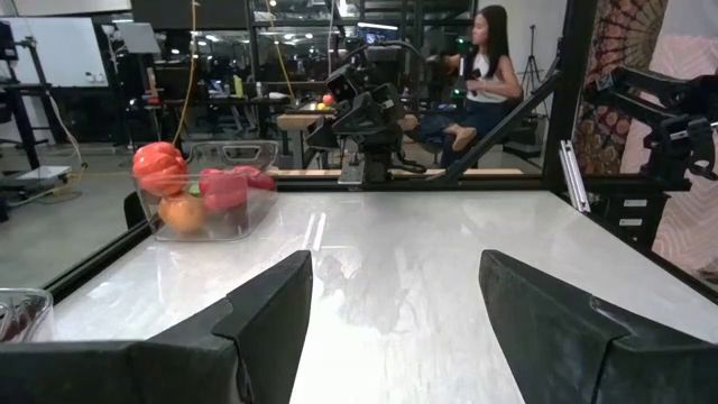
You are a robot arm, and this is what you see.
deeper object, point (241, 104) vs point (304, 156)	point (241, 104)
point (614, 329) camera range (cm)	6
point (627, 214)/point (75, 205) farther from lens	point (75, 205)
point (525, 56) camera range (cm)	493
point (389, 166) distance from viewpoint (cm)	76
